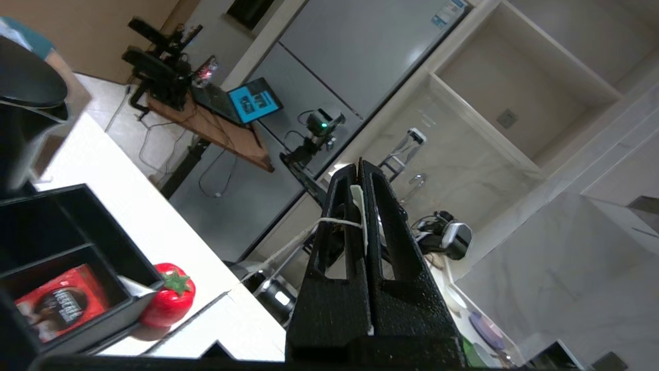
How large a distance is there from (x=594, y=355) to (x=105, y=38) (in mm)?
3847

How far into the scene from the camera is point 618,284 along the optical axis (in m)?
1.318

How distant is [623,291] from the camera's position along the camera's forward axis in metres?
1.269

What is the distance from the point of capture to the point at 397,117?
81.60 inches

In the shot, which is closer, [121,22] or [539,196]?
[539,196]

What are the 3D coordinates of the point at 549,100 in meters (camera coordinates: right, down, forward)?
(1.233, -0.503, 1.873)

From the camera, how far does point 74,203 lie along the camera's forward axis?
40.3cm

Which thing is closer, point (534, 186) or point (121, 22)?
point (534, 186)

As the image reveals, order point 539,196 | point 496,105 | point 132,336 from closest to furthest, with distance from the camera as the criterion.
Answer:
point 132,336 → point 539,196 → point 496,105

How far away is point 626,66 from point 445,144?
0.941 m

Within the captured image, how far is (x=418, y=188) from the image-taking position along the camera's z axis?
80.95 inches

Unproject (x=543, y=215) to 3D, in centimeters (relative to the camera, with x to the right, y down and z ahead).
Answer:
(92.2, 11.4, 144.4)

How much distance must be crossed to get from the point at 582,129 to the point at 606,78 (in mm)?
310

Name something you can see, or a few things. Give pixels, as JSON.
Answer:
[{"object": "string", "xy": [289, 245]}]

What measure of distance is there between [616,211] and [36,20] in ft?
11.968

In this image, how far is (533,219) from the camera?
4.775ft

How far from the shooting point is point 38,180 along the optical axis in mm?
470

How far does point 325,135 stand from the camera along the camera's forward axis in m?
1.301
